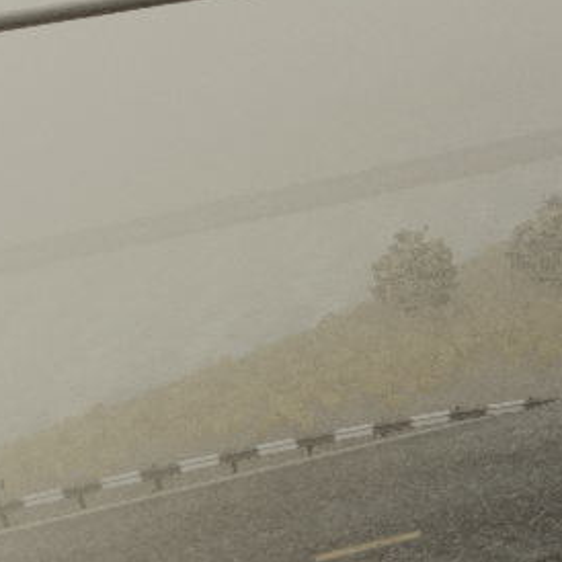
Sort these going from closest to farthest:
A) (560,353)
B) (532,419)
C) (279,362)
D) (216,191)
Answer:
(532,419) → (560,353) → (279,362) → (216,191)

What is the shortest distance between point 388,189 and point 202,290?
17.1 meters

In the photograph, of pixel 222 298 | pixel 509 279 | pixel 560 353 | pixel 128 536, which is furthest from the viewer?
pixel 222 298

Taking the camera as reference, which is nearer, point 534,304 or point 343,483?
point 343,483

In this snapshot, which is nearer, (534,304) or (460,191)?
(534,304)

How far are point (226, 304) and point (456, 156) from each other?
24.1 metres

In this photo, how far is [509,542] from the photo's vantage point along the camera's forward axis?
13.6m

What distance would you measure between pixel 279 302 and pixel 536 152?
2505 cm

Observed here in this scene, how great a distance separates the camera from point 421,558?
44.7 feet

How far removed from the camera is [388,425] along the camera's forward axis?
17505 millimetres

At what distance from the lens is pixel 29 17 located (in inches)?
109

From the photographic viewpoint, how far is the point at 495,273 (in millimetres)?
27025

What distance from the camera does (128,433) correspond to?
2015 centimetres

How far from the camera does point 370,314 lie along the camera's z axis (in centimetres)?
2465

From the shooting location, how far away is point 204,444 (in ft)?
64.1

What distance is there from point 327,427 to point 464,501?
5.04 m

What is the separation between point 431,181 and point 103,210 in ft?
108

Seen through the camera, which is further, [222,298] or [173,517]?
[222,298]

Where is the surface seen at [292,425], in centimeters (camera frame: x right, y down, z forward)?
(31, 408, 1944)
